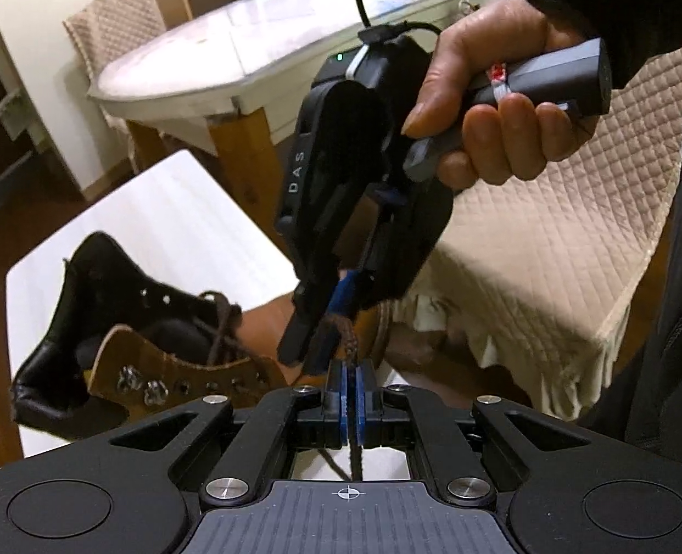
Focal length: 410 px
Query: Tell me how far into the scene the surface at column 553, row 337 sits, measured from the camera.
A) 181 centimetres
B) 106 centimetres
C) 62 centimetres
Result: C)
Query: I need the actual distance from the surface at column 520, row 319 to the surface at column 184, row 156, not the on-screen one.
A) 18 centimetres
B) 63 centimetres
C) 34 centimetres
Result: B)
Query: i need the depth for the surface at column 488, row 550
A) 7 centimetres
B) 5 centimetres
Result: B)
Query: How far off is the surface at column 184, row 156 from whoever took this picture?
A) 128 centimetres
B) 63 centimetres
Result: B)
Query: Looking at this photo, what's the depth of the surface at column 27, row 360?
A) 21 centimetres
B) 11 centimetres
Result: A)
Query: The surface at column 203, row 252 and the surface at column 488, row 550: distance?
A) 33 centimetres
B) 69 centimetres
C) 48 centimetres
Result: C)
